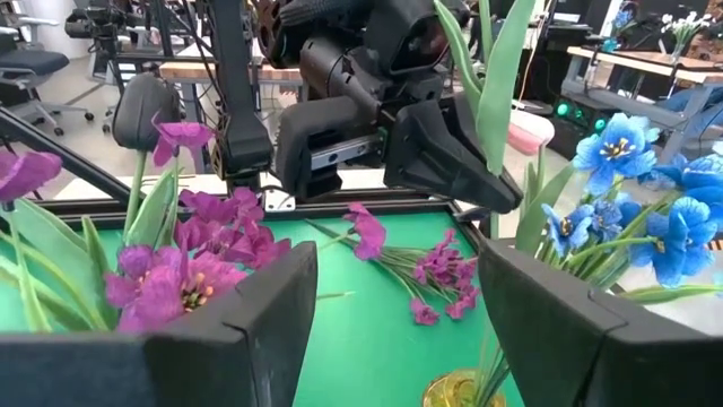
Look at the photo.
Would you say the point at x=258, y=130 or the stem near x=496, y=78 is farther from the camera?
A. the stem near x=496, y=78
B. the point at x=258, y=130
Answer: B
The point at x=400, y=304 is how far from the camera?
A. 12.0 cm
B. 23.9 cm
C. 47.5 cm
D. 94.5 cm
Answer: C
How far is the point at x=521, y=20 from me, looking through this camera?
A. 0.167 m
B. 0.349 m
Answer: A
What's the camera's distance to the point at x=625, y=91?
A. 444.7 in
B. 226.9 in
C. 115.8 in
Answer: C
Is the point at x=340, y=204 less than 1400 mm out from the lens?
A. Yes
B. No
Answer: A
